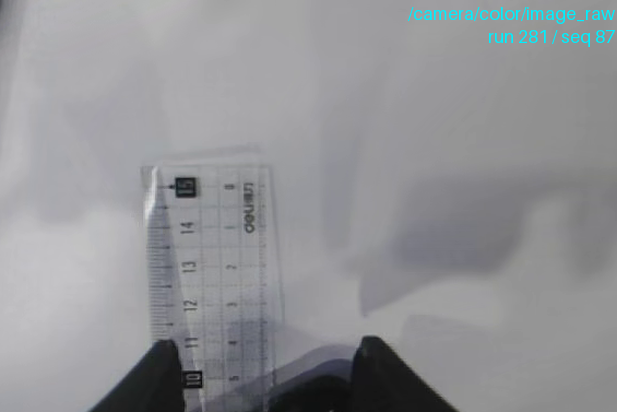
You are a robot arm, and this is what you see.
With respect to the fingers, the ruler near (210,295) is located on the left.
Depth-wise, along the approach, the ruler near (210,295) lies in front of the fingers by 1.0 in.
